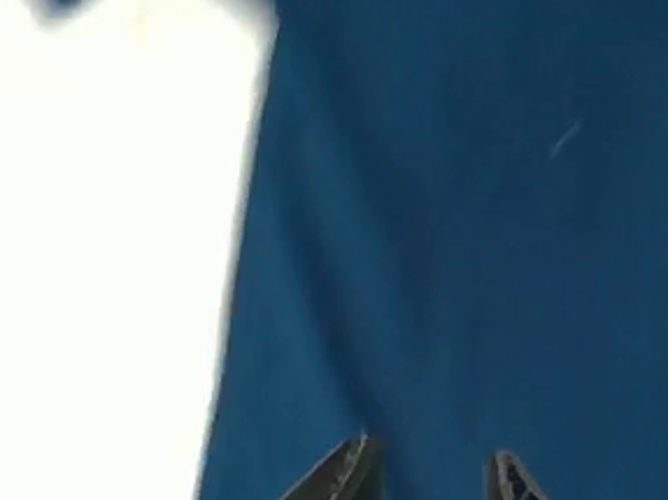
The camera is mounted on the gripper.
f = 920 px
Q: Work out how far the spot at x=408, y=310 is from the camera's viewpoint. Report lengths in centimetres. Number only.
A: 34.5
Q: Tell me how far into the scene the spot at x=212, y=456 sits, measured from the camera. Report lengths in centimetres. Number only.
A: 39.1
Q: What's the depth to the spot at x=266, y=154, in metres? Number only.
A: 0.370
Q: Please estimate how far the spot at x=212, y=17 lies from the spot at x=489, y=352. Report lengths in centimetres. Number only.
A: 16.9
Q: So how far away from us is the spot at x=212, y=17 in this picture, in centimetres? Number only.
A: 37.8
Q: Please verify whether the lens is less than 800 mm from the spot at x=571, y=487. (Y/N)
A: Y
